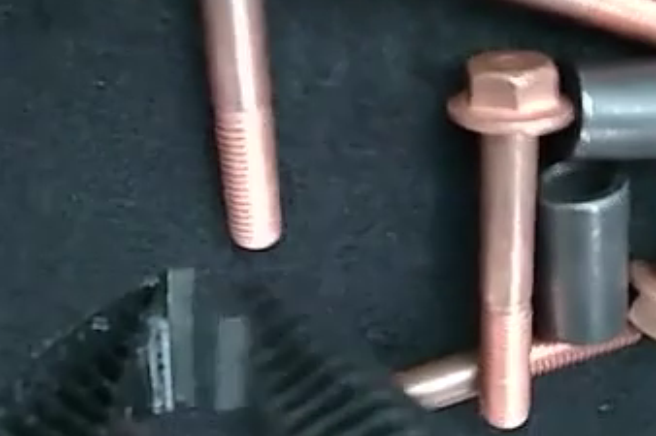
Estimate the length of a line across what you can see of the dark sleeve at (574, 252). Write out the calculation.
Physical size ≈ 1.5 cm
Opposite edges: (536, 252), (627, 252)
Size in the image = 627 − 536 = 91 px
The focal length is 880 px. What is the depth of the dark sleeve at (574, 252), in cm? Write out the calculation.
Depth = focal length × physical size / size in the image = 880 × 1.5 / 91 = 14.5 cm
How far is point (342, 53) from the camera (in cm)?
14.8
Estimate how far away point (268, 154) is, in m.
0.15
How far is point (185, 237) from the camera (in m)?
0.16
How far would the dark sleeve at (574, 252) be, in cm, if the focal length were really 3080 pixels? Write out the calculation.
Depth = focal length × physical size / size in the image = 3080 × 1.5 / 91 = 50.8 cm
